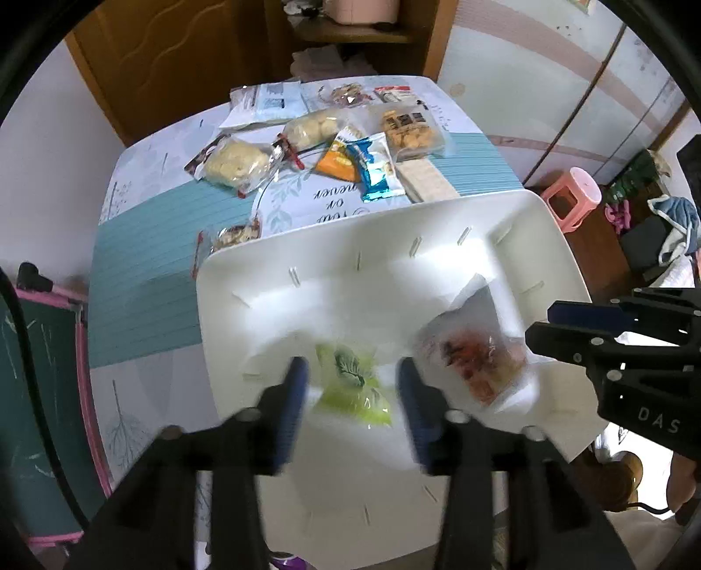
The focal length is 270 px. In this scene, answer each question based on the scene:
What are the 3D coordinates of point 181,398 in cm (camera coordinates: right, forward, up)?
(-17.2, 22.3, -10.4)

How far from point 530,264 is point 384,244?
16.5 cm

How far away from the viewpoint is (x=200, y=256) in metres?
0.271

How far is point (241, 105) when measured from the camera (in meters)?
0.308

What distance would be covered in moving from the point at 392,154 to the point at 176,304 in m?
0.303

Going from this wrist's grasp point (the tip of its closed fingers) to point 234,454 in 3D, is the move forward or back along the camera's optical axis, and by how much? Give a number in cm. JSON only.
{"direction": "back", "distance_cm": 7.4}

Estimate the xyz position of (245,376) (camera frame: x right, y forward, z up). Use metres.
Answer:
(-0.085, 0.204, -0.066)

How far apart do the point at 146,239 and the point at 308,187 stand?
22.6cm

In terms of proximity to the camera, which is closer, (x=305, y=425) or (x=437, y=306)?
(x=305, y=425)

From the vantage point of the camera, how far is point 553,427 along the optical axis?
19.8 cm

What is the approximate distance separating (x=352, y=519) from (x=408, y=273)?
249 millimetres

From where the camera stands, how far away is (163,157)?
325 mm

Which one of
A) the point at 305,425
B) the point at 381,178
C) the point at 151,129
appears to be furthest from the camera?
the point at 151,129

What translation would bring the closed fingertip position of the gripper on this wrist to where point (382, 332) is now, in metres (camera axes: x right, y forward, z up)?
(0.031, 0.118, 0.002)

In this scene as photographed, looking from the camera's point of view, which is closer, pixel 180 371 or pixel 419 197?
pixel 180 371

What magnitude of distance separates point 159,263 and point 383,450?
1.053 ft

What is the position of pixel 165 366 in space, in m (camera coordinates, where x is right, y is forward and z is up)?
(-0.195, 0.232, -0.074)

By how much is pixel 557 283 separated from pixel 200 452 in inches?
11.78

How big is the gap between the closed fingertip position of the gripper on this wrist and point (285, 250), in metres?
0.111

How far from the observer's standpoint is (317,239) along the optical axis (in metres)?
0.200

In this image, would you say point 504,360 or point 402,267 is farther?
point 402,267

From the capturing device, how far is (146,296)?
254 millimetres

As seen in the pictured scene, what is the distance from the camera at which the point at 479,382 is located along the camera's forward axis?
21.2 centimetres

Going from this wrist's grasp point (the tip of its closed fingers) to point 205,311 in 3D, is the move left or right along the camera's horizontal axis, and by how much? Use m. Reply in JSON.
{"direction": "left", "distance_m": 0.098}

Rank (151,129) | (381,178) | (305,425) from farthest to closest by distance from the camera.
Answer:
1. (151,129)
2. (381,178)
3. (305,425)

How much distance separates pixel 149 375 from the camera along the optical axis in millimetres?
227

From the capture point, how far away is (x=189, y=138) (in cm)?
33.7
